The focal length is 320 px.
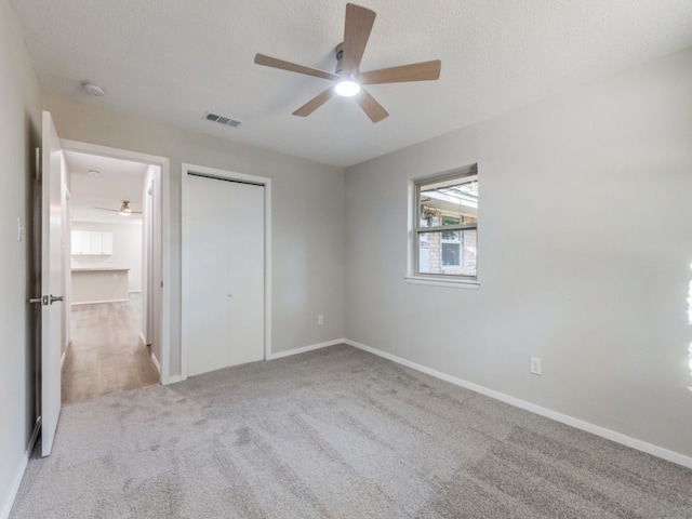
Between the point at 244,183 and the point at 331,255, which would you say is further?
the point at 331,255

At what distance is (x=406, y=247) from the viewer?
144 inches

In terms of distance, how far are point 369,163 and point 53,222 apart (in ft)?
10.4

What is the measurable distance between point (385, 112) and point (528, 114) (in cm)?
128

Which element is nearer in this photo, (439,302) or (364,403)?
(364,403)

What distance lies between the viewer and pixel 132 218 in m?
9.22

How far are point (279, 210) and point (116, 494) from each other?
115 inches

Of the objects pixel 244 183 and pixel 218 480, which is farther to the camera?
pixel 244 183

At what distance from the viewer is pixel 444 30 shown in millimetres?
1802

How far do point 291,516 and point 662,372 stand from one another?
2.35 metres

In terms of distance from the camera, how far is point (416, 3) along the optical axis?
5.32 feet

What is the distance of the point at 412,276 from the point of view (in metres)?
3.64

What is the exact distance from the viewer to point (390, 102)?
2.61 meters

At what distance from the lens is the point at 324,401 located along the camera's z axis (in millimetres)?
2740

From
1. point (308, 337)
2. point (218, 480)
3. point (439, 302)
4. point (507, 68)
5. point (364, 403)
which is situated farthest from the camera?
point (308, 337)

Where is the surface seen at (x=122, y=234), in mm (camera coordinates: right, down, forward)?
(-6991, -796, 10086)

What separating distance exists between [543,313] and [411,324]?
4.51ft

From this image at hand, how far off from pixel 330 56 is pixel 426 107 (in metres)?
1.02

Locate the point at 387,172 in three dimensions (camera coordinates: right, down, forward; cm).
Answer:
(50, -105, 388)

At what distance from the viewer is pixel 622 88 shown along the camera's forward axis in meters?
2.17

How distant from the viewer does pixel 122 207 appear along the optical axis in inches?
256

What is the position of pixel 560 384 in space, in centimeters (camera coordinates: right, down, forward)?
(163, 95, 245)

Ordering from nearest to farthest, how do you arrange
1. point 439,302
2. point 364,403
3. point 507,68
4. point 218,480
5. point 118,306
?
1. point 218,480
2. point 507,68
3. point 364,403
4. point 439,302
5. point 118,306
